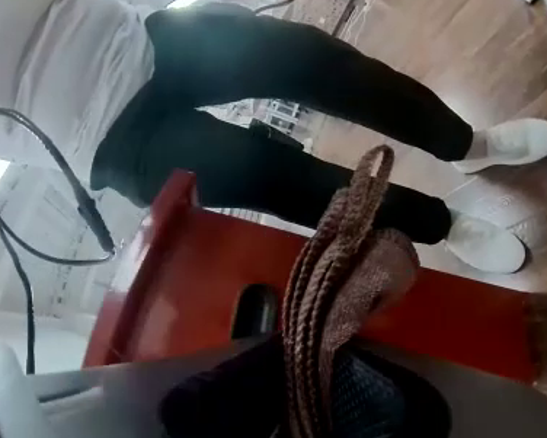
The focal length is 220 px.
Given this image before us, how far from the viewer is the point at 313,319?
8.7 cm

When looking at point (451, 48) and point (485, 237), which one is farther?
point (451, 48)

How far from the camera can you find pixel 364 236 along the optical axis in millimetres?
93

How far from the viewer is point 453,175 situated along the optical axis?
1.497ft

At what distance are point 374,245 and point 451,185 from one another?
0.557 metres

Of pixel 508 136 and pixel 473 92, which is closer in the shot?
pixel 508 136

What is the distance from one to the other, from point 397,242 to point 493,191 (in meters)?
0.478

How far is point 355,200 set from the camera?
9.6 centimetres

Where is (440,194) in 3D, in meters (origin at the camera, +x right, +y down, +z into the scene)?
(0.447, -0.074, 0.490)

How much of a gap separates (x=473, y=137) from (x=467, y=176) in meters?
0.119

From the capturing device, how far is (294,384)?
84mm

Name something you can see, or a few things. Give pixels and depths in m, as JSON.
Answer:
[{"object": "brown cloth", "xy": [335, 265], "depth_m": 0.090}]

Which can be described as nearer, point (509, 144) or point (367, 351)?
point (367, 351)

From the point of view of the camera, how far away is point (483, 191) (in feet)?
1.167

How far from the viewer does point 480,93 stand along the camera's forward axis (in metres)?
0.385

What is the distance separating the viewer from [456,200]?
0.432 metres

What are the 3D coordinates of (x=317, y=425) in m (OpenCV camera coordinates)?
(0.016, 0.095, 0.076)
